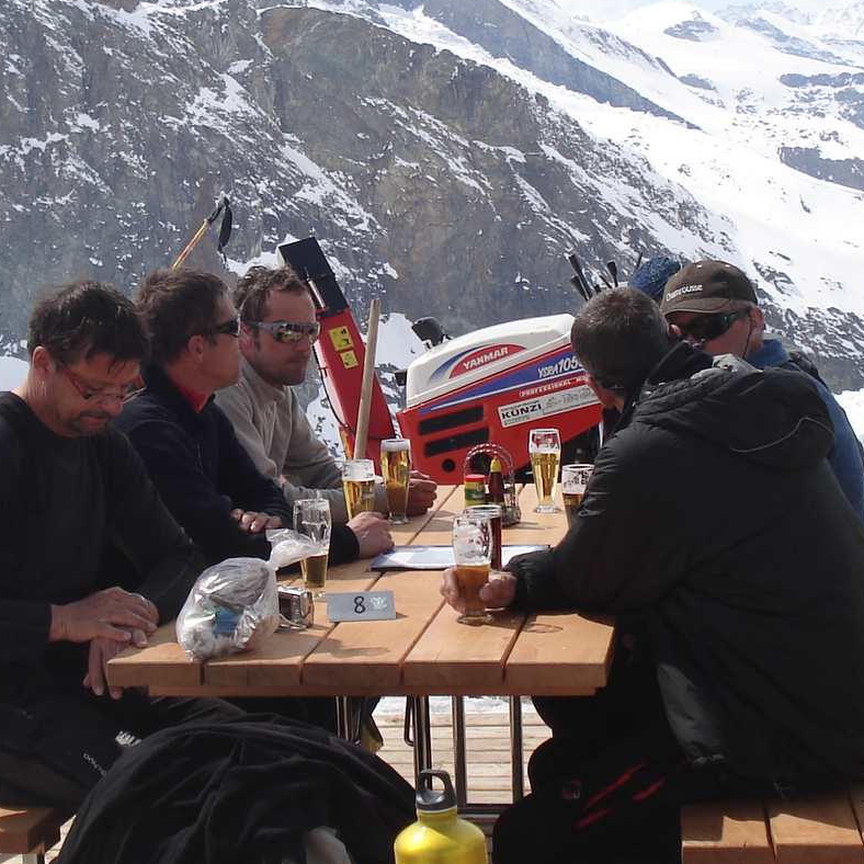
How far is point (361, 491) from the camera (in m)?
4.04
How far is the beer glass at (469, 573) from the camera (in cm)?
295.1
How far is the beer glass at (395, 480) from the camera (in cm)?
435.2
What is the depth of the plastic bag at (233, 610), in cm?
273.0
